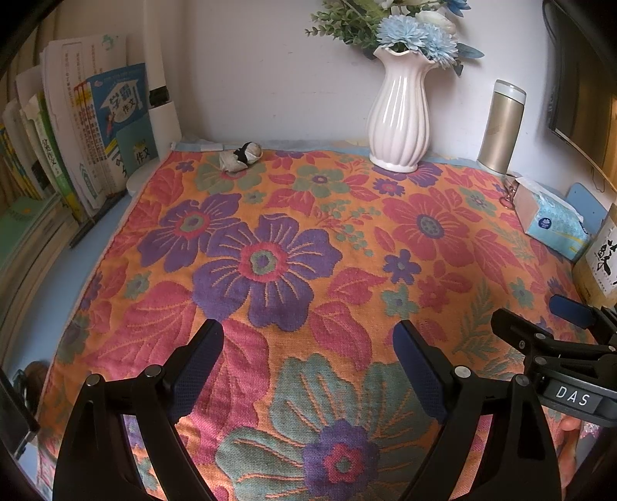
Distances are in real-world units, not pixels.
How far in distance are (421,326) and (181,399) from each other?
14.3 centimetres

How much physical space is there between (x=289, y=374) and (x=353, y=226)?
13.9cm

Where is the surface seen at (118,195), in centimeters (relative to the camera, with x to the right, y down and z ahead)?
(-29.7, -9.9, 27.8)

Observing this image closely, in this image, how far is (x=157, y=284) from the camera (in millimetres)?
161

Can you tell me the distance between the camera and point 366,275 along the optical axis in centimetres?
17.1

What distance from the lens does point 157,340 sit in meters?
0.13

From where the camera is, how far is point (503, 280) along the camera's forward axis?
6.44 inches

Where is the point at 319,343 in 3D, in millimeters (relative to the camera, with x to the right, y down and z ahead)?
(8, 51, 134)

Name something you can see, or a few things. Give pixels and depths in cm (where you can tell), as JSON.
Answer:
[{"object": "large floral cloth", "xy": [278, 270], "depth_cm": 17.4}, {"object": "white vase", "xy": [399, 116], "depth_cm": 23.7}, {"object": "gold thermos", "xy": [501, 127]}]

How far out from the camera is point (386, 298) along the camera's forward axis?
0.16 m

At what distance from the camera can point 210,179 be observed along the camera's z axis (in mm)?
272

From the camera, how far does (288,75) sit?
0.982ft

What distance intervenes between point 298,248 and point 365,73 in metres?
0.33

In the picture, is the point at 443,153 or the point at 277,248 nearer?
the point at 277,248

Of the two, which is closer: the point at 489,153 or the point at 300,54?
the point at 300,54

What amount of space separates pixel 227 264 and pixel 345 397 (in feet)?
0.41

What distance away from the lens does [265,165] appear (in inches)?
11.51

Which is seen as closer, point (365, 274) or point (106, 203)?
point (365, 274)
